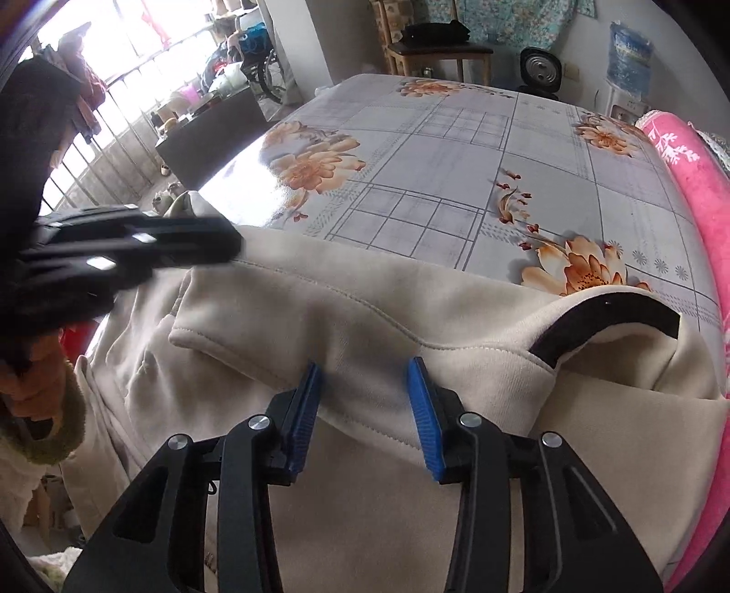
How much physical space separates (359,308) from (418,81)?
1.486 ft

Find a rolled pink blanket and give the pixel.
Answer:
(694,192)

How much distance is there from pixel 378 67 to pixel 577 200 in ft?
5.721

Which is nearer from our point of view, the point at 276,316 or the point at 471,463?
the point at 471,463

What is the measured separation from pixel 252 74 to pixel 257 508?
2.128 m

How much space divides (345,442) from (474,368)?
67mm

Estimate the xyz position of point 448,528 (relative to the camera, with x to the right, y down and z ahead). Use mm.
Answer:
(37, 96, 86)

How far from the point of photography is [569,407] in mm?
100

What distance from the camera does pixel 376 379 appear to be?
0.123 meters

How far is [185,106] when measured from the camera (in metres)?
1.040

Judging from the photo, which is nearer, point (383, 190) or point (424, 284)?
point (424, 284)

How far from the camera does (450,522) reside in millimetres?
88

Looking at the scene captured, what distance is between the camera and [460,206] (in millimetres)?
194

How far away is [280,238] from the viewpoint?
0.168 meters

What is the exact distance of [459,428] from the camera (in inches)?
2.89

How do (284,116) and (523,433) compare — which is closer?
(523,433)

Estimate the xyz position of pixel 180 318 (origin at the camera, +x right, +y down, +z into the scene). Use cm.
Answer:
(-11.0, 1.0, 14.6)

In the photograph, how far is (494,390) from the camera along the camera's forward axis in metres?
0.099
